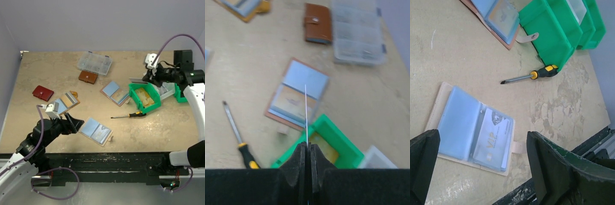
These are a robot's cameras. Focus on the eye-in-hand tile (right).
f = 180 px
Looking through the camera, the VIP card @ (493, 136) is about 302 millimetres away.
The TCP must translate sideways to align with the VIP card @ (493, 136), by 10 millimetres right.
